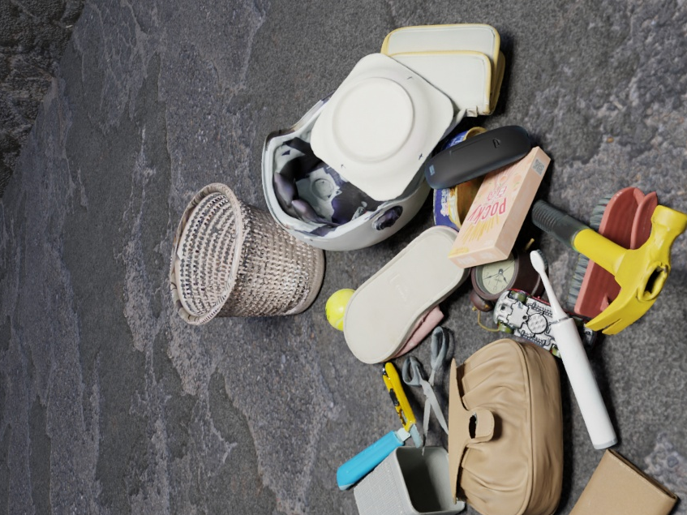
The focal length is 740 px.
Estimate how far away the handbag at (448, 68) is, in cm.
98.0
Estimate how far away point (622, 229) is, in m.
0.760
